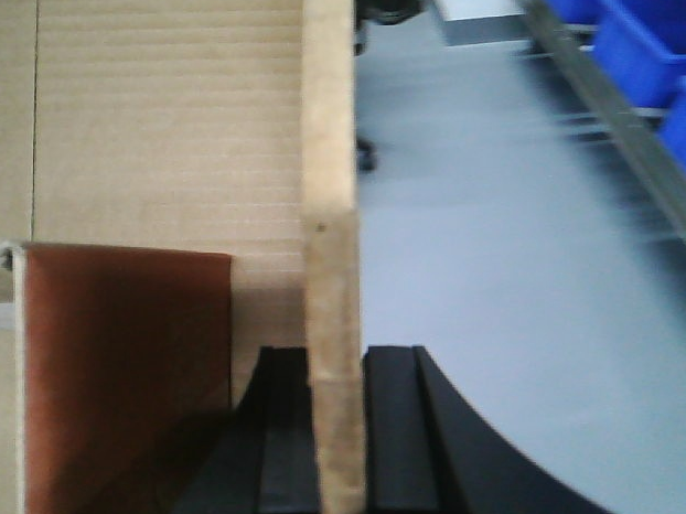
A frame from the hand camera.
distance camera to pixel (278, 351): 4.3 in
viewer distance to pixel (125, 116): 10.8 in
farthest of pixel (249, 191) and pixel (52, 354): pixel (249, 191)
